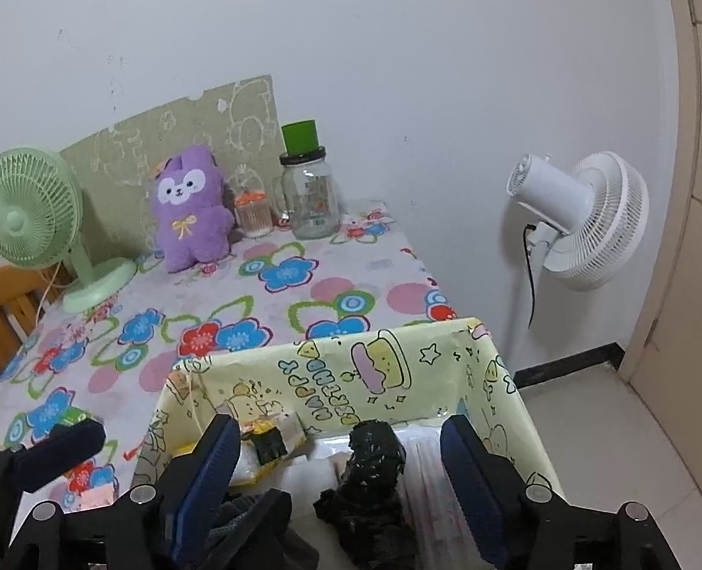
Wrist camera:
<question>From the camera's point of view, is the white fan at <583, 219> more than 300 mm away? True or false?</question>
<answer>true</answer>
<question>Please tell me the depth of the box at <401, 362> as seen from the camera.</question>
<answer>216 mm</answer>
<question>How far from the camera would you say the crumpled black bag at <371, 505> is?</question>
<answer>168 mm</answer>
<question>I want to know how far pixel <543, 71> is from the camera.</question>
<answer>599 mm</answer>
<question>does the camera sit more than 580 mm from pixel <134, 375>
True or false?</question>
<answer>false</answer>
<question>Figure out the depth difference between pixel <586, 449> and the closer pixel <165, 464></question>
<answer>710 mm</answer>
